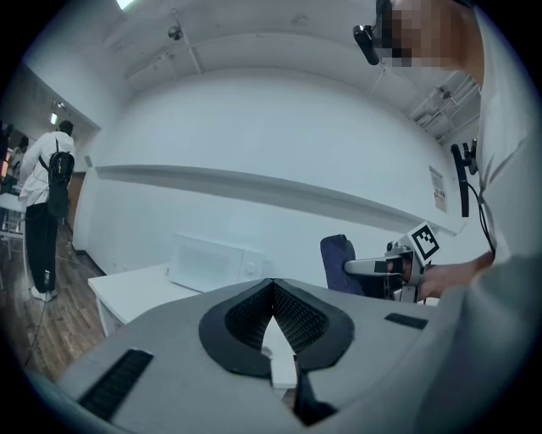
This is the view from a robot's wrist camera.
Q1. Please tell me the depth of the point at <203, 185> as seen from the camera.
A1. 101.0 cm

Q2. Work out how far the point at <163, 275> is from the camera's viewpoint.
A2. 54.3 cm

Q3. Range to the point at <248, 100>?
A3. 96.3 cm

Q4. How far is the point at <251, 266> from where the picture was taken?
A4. 54.1 cm

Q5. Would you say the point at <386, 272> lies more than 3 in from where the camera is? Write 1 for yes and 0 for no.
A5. 1

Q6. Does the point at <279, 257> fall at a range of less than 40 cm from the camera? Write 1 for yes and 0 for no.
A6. 0

